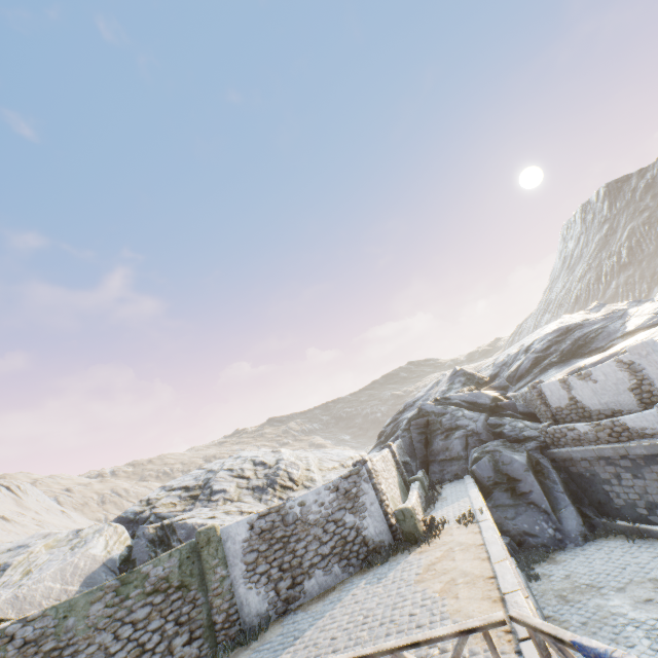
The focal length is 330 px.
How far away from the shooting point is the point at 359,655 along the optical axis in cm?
448

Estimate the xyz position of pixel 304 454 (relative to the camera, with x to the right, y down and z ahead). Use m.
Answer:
(-1.92, 10.01, 26.14)

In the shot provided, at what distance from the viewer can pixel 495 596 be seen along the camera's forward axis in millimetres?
6750

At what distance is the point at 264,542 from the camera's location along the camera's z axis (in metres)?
10.9

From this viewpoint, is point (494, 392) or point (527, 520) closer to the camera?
point (527, 520)

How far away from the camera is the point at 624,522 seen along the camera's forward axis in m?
13.3

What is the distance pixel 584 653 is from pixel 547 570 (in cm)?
1325

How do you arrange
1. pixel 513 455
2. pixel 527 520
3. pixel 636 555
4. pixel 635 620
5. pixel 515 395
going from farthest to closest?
pixel 515 395
pixel 513 455
pixel 527 520
pixel 636 555
pixel 635 620

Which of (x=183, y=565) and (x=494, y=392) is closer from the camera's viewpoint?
(x=183, y=565)

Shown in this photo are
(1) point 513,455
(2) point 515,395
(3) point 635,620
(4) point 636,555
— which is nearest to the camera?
(3) point 635,620

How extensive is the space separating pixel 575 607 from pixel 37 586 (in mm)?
17593

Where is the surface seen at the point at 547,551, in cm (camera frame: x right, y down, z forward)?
(948, 966, 1427)

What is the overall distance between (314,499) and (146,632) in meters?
5.84

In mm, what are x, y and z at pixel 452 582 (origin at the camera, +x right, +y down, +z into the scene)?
(3005, 6147, 7980)

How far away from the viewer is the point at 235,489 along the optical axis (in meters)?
18.3

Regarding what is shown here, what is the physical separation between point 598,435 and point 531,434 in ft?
12.5

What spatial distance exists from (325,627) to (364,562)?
3329mm

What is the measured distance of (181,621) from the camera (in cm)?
959

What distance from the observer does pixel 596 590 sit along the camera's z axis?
10.9 metres

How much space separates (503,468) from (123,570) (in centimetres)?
1732

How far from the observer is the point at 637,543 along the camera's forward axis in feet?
40.6

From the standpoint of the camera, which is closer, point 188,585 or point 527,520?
point 188,585

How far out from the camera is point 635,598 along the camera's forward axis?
9859 millimetres
